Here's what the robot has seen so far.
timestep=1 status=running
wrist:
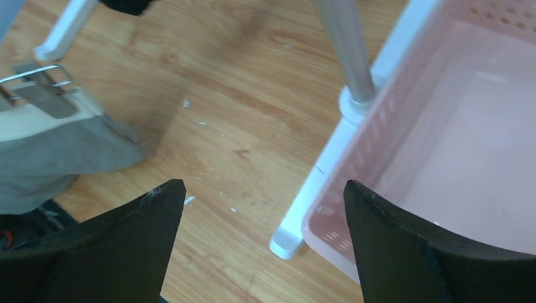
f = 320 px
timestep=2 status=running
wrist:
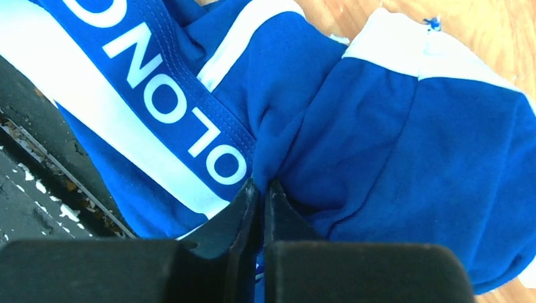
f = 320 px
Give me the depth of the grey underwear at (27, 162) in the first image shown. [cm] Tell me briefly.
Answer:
Approximately 35.6cm.
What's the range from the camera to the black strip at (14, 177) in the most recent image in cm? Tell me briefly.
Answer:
That's 15.7cm.
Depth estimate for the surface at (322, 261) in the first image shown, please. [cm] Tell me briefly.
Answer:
Roughly 33.4cm.
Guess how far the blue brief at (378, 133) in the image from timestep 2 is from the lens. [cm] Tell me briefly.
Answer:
I'd say 12.1cm.
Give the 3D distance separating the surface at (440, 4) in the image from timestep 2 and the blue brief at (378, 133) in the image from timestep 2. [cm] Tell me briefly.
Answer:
I'd say 6.4cm.
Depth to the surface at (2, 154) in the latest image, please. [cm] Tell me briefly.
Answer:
15.4cm, roughly.
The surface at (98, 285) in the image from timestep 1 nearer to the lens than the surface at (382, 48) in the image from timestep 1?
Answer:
Yep.
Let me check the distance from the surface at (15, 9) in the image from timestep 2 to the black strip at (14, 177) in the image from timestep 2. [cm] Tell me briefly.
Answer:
About 8.4cm, straight-line.
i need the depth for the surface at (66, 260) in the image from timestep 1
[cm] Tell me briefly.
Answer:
About 6.7cm from the camera.
